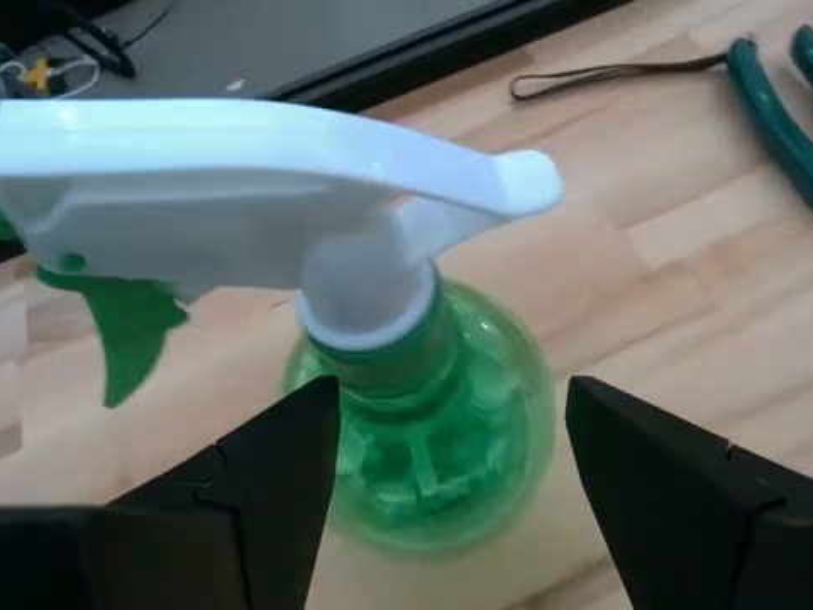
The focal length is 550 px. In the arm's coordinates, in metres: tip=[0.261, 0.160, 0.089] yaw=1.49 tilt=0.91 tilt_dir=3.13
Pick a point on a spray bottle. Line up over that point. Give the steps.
Spray bottle: at (168, 200)
Spot straight below the gripper: (463, 512)
Offset right in the picture ≈ -0.038 m
Offset up in the picture ≈ 0.010 m
Picture right, in the arm's axes = (cos(yaw), sin(yaw)) = (cos(1.49), sin(1.49)) = (0.081, 0.997)
Picture up, in the arm's axes = (-sin(yaw), cos(yaw)) = (-0.997, 0.081)
Move = offset right × picture right + offset up × picture up = -0.038 × (0.081, 0.997) + 0.010 × (-0.997, 0.081) = (-0.013, -0.037) m
Target = tip + move = (0.261, 0.160) + (-0.013, -0.037) = (0.248, 0.123) m
Distance to move = √((-0.013)² + (-0.037)²) = 0.039 m
Lined up to begin with (within 0.02 m)? 0.039 ≥ 0.02, so no
